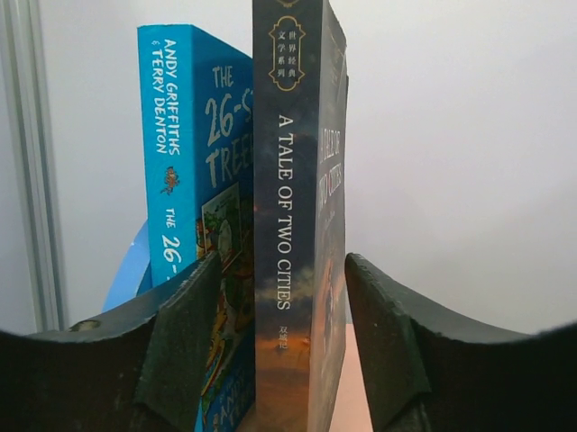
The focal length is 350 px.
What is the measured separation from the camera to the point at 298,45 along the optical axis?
107 mm

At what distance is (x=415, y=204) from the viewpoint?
0.429 m

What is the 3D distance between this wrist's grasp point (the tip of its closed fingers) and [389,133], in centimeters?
31.3

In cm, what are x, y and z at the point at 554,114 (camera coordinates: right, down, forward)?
(29.3, -11.6, 38.5)

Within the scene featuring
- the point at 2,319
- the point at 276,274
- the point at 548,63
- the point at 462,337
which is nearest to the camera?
the point at 462,337

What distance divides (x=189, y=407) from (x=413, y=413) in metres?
0.069

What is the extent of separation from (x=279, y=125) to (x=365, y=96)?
32.6 cm

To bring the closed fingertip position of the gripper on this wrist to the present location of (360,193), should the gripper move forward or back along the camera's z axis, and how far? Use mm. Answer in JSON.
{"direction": "forward", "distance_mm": 285}

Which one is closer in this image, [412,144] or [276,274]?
[276,274]

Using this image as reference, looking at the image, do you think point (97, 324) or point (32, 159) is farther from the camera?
point (32, 159)

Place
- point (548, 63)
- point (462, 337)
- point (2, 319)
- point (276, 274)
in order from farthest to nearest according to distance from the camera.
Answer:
point (2, 319) → point (548, 63) → point (276, 274) → point (462, 337)

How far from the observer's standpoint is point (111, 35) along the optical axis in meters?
0.423

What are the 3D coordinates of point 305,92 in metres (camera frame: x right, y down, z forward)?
(0.005, -0.040, 0.110)

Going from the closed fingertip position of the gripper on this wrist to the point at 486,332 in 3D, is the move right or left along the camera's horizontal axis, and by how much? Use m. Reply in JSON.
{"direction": "right", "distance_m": 0.042}

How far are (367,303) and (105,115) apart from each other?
452 mm

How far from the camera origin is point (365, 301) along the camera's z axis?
0.119 metres

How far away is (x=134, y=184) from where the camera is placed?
1.522 ft

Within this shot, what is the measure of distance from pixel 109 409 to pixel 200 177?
80 millimetres

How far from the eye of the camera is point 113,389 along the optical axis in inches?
2.43

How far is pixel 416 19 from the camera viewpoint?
1.245 feet

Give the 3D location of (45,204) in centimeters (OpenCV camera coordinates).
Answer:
(-32.9, -2.0, 46.8)

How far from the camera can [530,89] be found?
0.382m

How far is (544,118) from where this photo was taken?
0.387 m

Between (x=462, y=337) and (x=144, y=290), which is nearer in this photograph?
(x=462, y=337)

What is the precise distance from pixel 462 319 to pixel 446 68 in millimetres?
384

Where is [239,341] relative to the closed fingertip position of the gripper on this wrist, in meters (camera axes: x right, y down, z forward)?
(-0.023, 0.041, 0.024)

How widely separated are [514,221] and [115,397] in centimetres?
46.7
